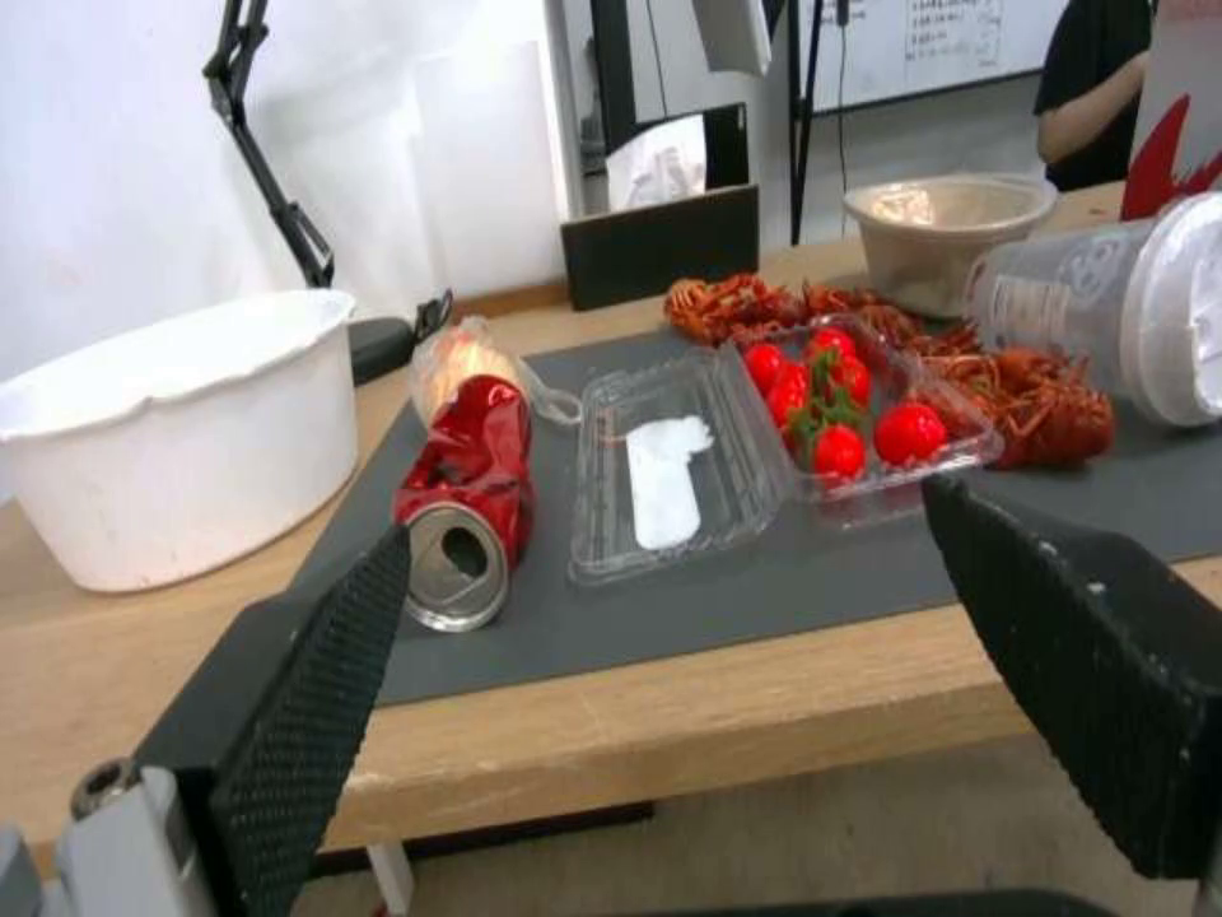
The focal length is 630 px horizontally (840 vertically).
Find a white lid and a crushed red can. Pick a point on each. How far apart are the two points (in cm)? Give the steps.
White lid: at (1172, 301), depth ≈ 29.8 cm
Crushed red can: at (465, 501), depth ≈ 27.5 cm
Gap across the image ≈ 34.3 cm
Depth gap = 29.8 - 27.5 = 2.3 cm
Total distance = √(gap across the image² + depth gap²) = √(34.3² + 2.3²) = 34.4 cm
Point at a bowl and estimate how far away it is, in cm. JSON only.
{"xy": [167, 447], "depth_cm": 34.7}
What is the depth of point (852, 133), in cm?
276.8
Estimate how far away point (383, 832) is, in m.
0.24
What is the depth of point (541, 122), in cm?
75.6
